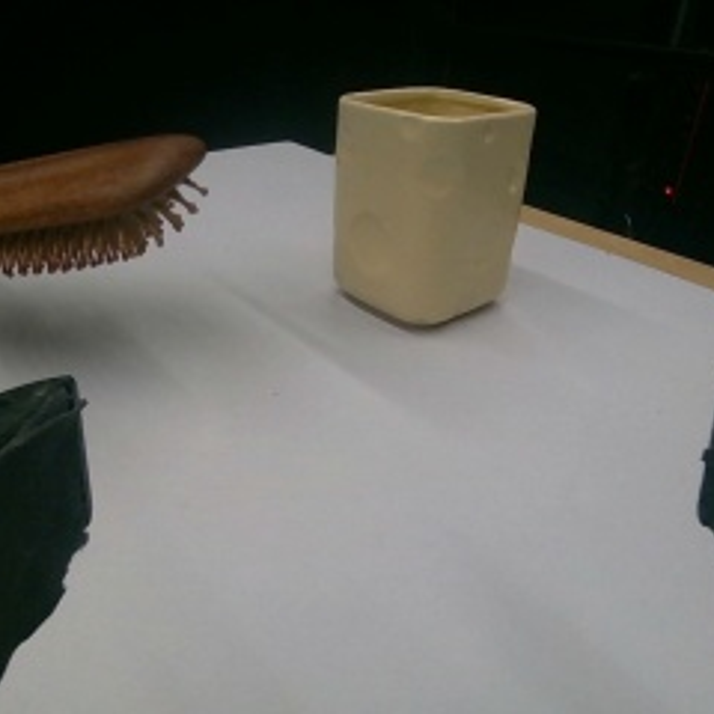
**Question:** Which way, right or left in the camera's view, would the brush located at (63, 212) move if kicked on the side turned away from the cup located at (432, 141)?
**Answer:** right

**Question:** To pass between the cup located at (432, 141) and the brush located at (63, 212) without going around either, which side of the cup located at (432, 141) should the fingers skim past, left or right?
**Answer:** left

